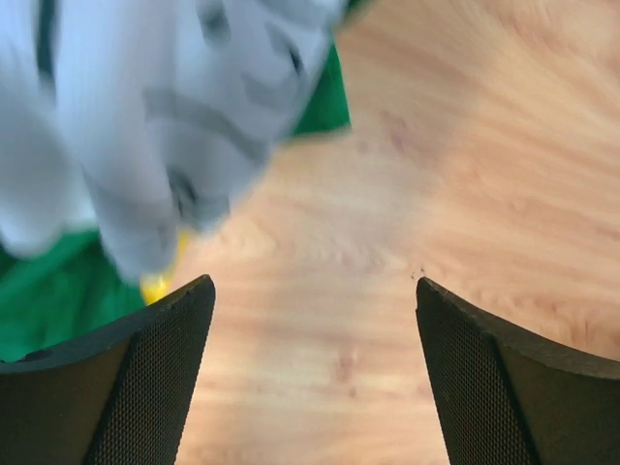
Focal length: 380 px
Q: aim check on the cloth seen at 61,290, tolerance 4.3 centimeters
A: No.
